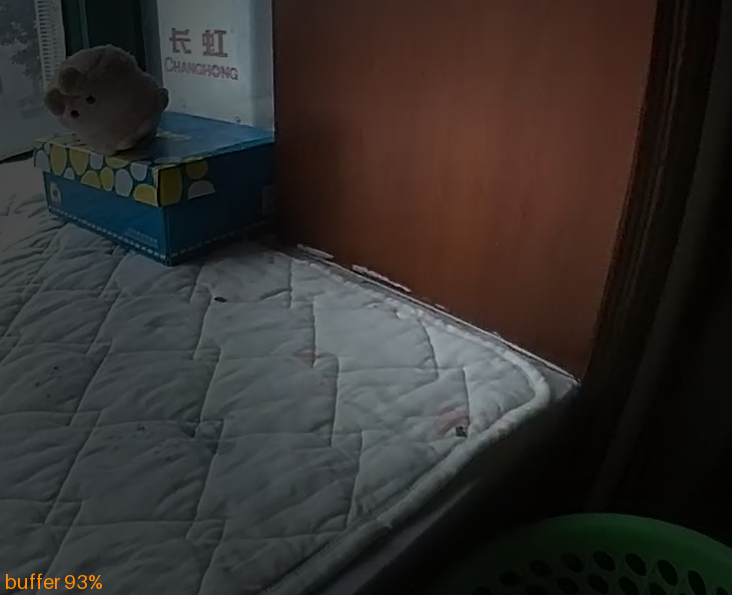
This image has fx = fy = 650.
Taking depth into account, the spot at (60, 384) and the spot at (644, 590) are forty-one centimetres apart.
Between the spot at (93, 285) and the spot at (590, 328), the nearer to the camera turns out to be the spot at (590, 328).
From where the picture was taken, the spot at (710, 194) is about sixty centimetres away.
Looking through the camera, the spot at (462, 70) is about forty-one centimetres away.
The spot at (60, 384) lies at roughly thirty-eight centimetres from the camera.
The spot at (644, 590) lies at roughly thirty-eight centimetres from the camera.
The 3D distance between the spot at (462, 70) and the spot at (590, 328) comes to eighteen centimetres.
